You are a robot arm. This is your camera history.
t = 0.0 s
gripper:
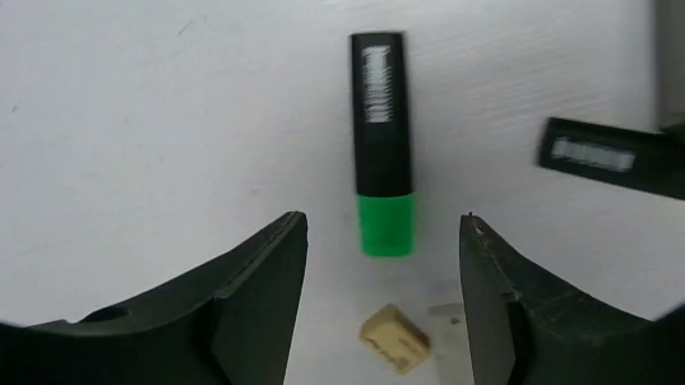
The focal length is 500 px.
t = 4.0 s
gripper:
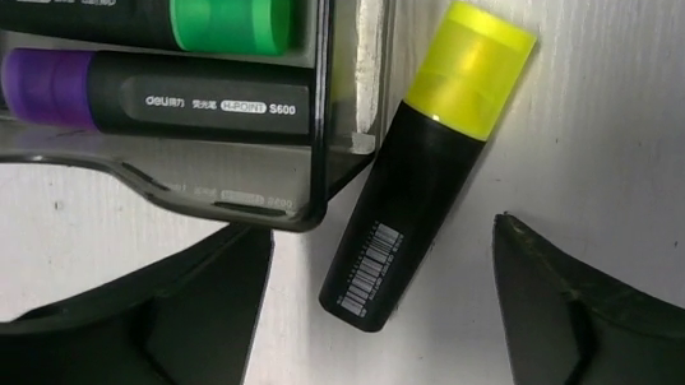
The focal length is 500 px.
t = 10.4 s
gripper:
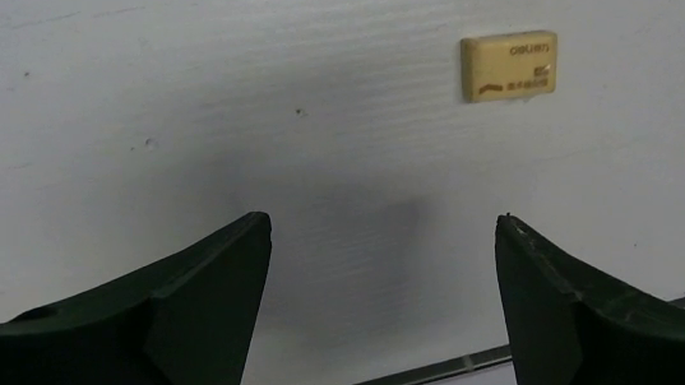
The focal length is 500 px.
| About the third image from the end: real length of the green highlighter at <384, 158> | 4 inches |
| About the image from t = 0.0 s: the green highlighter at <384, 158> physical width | 1 inch |
